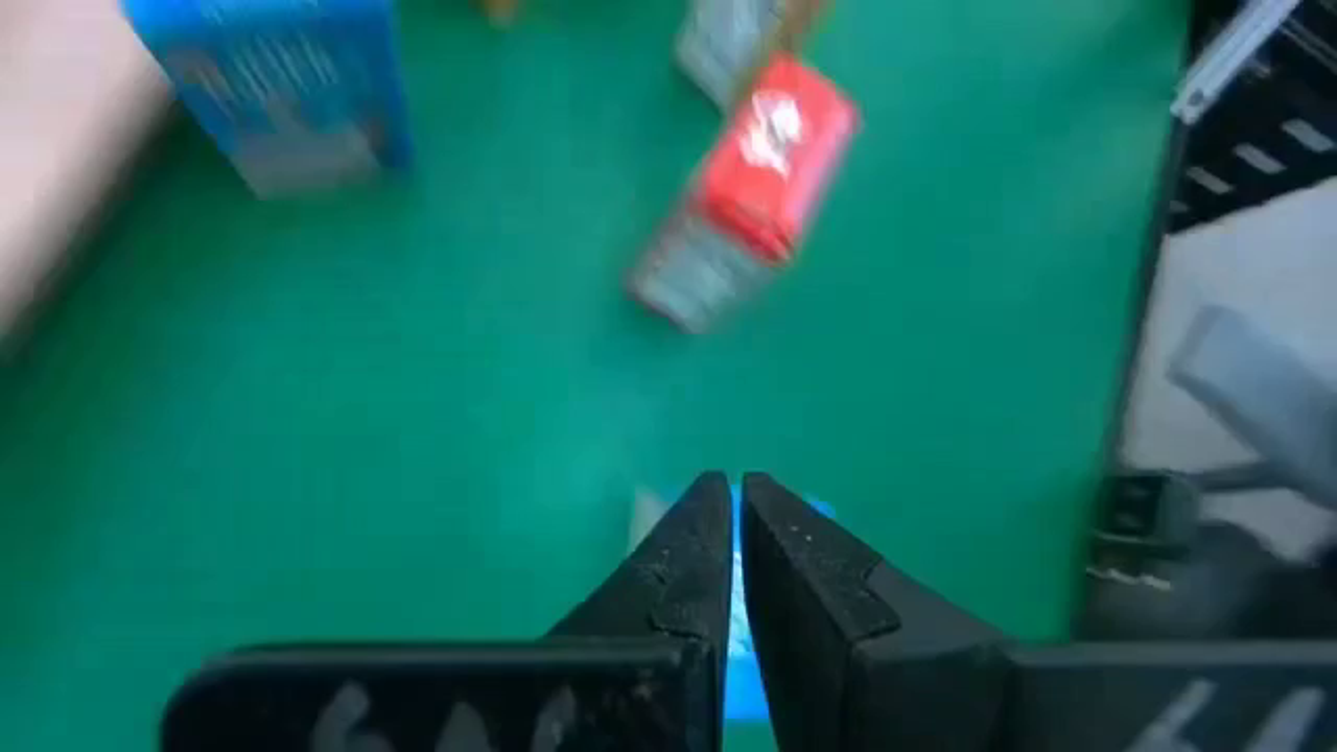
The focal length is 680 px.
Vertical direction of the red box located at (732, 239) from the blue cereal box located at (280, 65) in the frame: down
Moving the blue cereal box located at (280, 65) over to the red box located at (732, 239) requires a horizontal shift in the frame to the right.
